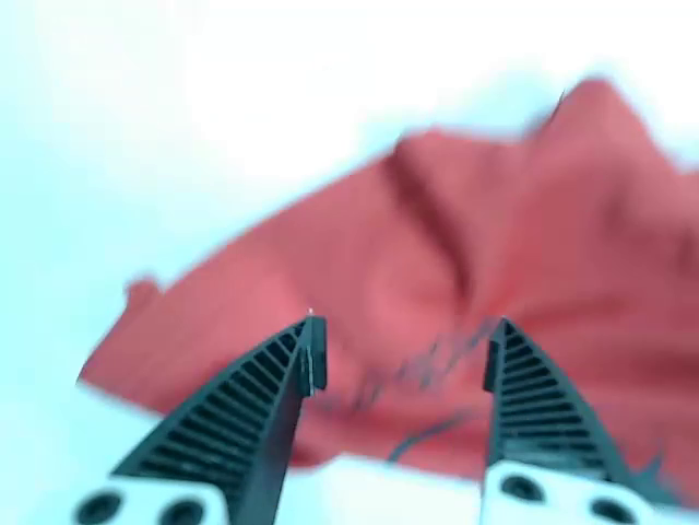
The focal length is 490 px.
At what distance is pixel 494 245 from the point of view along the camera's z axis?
20.6 cm

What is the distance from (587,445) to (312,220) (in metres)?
0.149

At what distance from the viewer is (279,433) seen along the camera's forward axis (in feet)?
0.326

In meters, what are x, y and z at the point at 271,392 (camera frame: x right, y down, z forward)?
(-0.017, 0.027, 0.105)

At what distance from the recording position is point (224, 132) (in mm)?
206

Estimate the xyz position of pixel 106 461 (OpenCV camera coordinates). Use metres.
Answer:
(-0.125, 0.101, 0.255)

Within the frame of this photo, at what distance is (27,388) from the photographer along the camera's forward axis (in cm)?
24.6

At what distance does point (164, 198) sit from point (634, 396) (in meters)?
0.218

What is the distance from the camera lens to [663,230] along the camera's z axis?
19.5 cm

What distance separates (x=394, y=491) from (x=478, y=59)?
0.202m

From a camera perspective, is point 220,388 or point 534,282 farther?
point 534,282

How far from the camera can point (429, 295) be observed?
8.55 inches

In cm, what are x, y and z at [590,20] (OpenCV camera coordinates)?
(9.1, -9.2, 18.7)

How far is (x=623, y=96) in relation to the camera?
19.2cm

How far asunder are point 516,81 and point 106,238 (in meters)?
0.186

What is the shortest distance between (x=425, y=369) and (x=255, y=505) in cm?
15.2

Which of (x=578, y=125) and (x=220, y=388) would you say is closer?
(x=220, y=388)

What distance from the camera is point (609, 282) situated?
0.205 meters

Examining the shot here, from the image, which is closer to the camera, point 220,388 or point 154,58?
point 220,388

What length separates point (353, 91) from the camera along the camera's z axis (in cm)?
19.8

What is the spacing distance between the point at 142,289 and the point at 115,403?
0.062m
